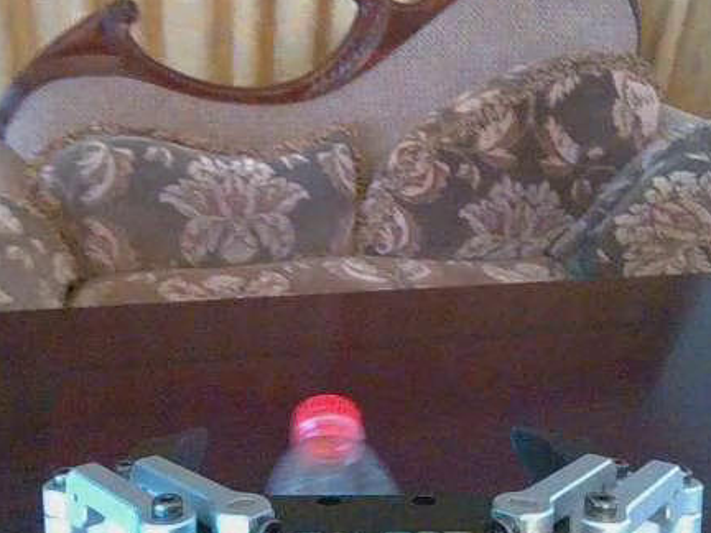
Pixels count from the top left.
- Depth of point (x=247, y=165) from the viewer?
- 142.0 centimetres
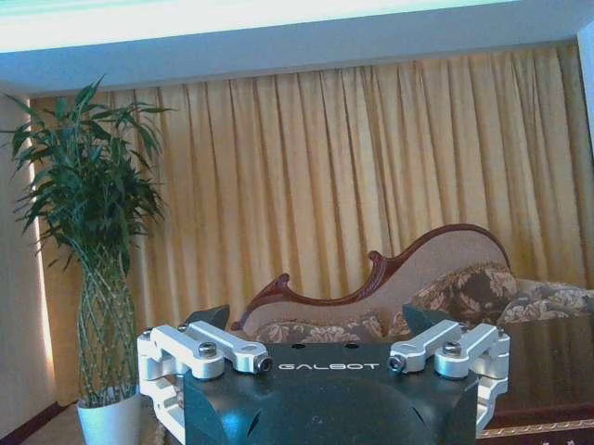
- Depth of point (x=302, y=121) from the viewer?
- 275.9 centimetres
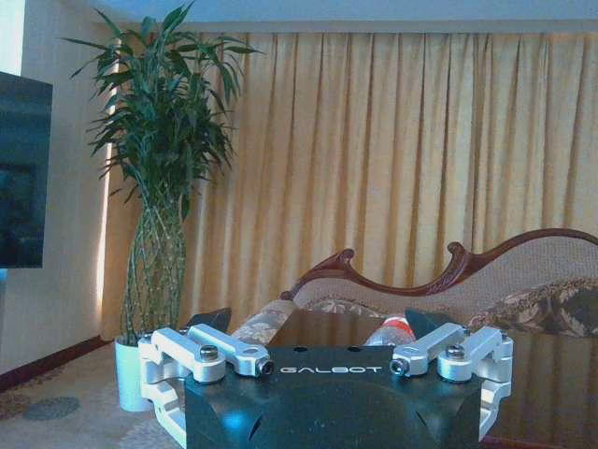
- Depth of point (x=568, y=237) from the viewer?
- 181.3 centimetres
